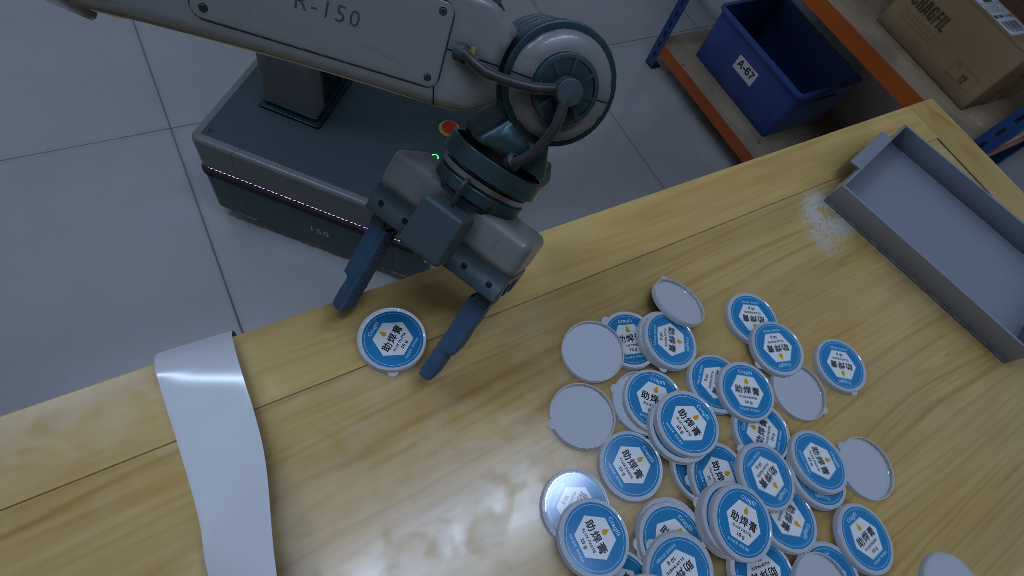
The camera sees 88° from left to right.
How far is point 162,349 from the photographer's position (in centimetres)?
109.1

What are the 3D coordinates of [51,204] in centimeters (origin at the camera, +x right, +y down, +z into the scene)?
(-101.1, -18.3, 117.2)

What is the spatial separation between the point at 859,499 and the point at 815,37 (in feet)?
5.61

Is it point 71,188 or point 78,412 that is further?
point 71,188

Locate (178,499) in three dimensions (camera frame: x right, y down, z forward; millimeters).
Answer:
(-217, 138, 348)

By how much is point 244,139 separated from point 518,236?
3.039 ft

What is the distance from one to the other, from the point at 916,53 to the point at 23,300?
6.609 ft

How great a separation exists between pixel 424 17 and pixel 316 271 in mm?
1049

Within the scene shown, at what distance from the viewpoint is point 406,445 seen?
395mm

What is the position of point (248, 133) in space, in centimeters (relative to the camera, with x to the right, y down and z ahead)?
(-52.4, -30.7, 106.2)

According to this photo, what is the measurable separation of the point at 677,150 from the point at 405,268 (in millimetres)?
992

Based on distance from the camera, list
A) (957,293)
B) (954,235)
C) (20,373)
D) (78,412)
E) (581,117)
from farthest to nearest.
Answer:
(20,373) → (954,235) → (957,293) → (78,412) → (581,117)

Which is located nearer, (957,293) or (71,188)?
(957,293)

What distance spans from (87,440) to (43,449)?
0.02 meters

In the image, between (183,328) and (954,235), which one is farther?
(183,328)

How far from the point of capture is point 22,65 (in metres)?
1.31

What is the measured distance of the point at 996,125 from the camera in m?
1.09

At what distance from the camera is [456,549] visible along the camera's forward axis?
0.37 metres

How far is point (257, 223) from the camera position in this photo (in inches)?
49.71

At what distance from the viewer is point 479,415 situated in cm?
41.7

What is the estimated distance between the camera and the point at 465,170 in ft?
1.09

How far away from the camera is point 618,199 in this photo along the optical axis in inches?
61.13

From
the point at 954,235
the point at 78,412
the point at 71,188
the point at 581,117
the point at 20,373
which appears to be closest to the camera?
the point at 581,117
